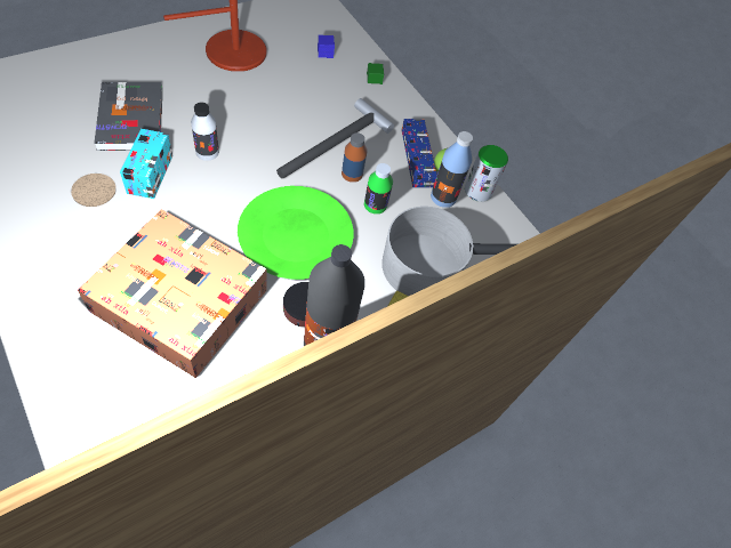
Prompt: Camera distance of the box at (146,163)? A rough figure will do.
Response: 4 ft.

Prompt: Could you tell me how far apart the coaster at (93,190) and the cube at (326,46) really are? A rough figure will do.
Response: 2 ft.

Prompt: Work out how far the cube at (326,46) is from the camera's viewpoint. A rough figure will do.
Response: 5 ft.

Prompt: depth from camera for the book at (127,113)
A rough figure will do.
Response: 4 ft.

